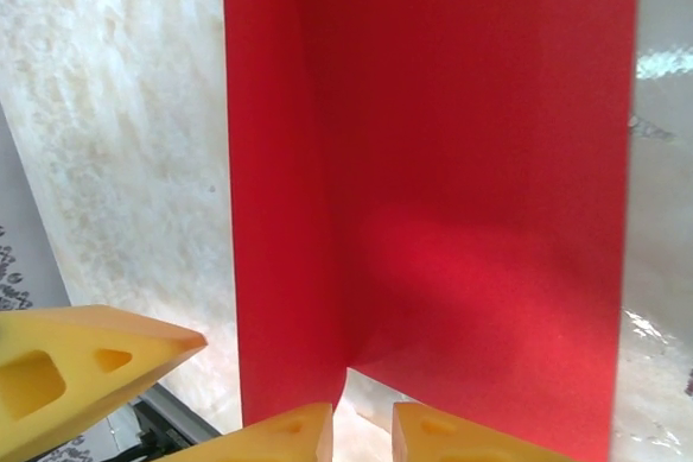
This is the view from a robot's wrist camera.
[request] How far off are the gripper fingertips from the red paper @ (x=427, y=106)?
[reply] 7.8 centimetres
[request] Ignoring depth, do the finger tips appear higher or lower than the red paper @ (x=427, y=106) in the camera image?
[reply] lower
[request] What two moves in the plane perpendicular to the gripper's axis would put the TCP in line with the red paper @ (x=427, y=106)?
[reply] right 1.7 centimetres, up 5.3 centimetres
